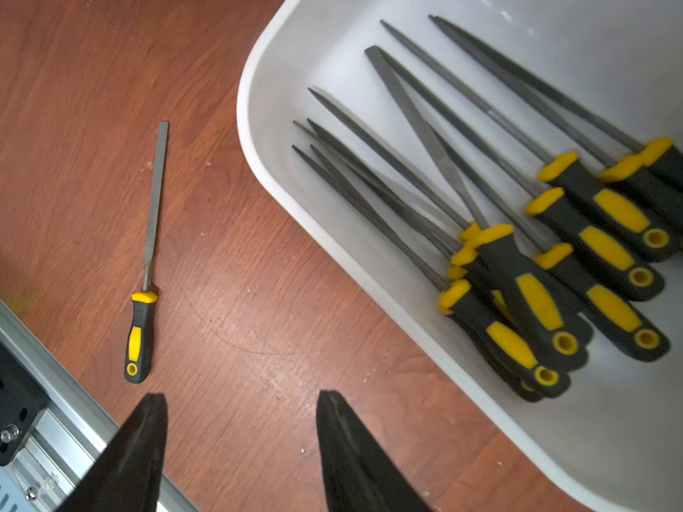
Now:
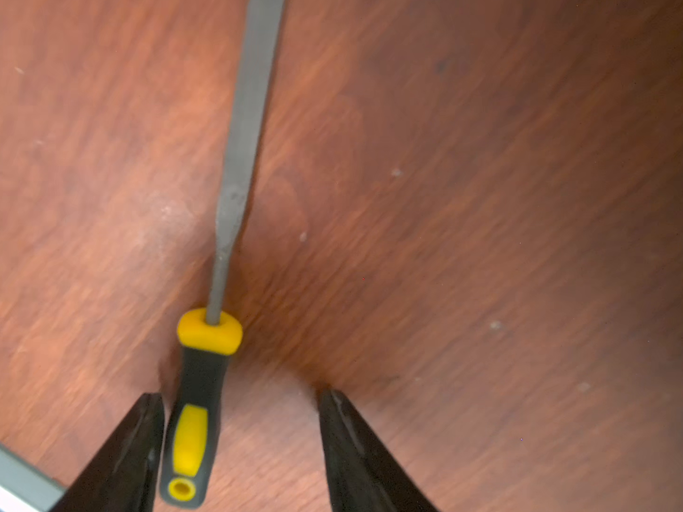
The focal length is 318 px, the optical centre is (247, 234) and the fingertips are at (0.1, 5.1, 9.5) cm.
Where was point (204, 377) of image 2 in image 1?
[139, 313]
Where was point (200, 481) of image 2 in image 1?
[140, 365]
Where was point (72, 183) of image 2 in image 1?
[103, 245]
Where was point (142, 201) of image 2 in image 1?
[125, 249]
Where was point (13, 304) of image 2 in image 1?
[78, 296]
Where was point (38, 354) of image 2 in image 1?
[85, 318]
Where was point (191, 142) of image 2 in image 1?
[140, 227]
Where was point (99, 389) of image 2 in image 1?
[106, 334]
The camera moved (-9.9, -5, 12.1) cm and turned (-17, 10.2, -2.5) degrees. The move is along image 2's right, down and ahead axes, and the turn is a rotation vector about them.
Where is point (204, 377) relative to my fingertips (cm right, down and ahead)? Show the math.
In image 1: (139, 313)
Lens distortion: small
Without the rotation = (139, 313) rotated by (17, -10.2, 2.5) degrees = (73, 213)
Shift in y = 213 - 377 = -164 px
Pixels from centre = 213 - 234 = -21 px
Depth = (focal length * move down - pixels from centre * move ahead) / shift = (318 * (-5) - (-21) * 12.1) / (-164) = (-1590 - (-254.1)) / (-164) = -1335.9 / (-164) = 8.1 cm
Right of the camera ~ -1.1 cm
Down from the camera ~ 3.5 cm
Offset = (right, down, depth) - fingertips = (-1.1, 3.5, 8.1) - (0.1, 5.1, 9.5) = (-1.2, -1.6, -1.4) cm
Between the fingers? no
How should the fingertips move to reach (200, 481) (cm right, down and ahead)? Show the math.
In image 1: (140, 365)
Lens distortion: small
Without the rotation = (140, 365) rotated by (17, -10.2, 2.5) degrees = (79, 264)
Shift in y = 264 - 481 = -217 px
Pixels from centre = 264 - 234 = 30 px
Depth = (focal length * move down - pixels from centre * move ahead) / shift = (318 * (-5) - 30 * 12.1) / (-217) = (-1590 - 363) / (-217) = -1953 / (-217) = 9.0 cm
Right of the camera ~ -1.3 cm
Down from the camera ~ 6.5 cm
Offset = (right, down, depth) - fingertips = (-1.3, 6.5, 9.0) - (0.1, 5.1, 9.5) = (-1.4, 1.4, -0.5) cm
Between the fingers? maybe
